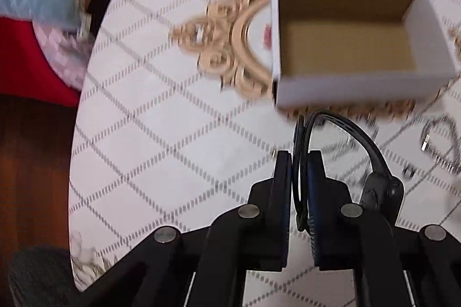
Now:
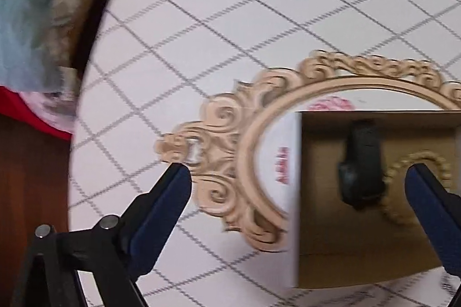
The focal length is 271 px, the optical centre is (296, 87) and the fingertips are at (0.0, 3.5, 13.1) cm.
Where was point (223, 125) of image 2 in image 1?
[221, 16]
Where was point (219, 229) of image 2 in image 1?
[217, 87]
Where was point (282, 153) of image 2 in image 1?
[267, 30]
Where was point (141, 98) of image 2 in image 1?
[156, 6]
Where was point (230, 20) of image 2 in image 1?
out of view
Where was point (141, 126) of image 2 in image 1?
[156, 24]
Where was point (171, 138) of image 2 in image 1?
[182, 26]
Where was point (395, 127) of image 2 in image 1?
[353, 14]
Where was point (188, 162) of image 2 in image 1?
[194, 43]
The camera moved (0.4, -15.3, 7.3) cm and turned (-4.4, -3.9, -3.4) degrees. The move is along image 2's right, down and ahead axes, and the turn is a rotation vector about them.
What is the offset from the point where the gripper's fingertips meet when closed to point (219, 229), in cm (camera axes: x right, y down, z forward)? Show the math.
In image 1: (217, 87)
Lens distortion: too large to triangulate
Depth ~ 21.1 cm
Right of the camera ~ -6.9 cm
Down from the camera ~ 12.7 cm
Offset = (right, down, depth) - fingertips = (-6.9, 12.7, 21.1) - (0.0, 3.5, 13.1) = (-6.9, 9.2, 8.0) cm
Between the fingers? no
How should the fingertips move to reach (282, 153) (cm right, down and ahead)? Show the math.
In image 1: (267, 30)
Lens distortion: small
With the camera's turn undone = (267, 30) rotated by (4.4, 3.9, 3.4) degrees = (289, 7)
Parallax in y = 7 - 153 = -146 px
Pixels from centre = 7 - 87 = -80 px
Depth = (focal length * move down - pixels from centre * move ahead) / parallax = (271 * (-15.3) - (-80) * 7.3) / (-146) = (-4146.3 - (-584)) / (-146) = -3562.3 / (-146) = 24.4 cm
Right of the camera = (x - centre x) * depth / focal length = (282 - 296) * 24.4 / 271 = -1.3 cm
Down from the camera = (y - centre y) * depth / focal length = (153 - 87) * 24.4 / 271 = 5.9 cm
Offset = (right, down, depth) - fingertips = (-1.3, 5.9, 24.4) - (0.0, 3.5, 13.1) = (-1.3, 2.4, 11.3) cm
Between the fingers? no
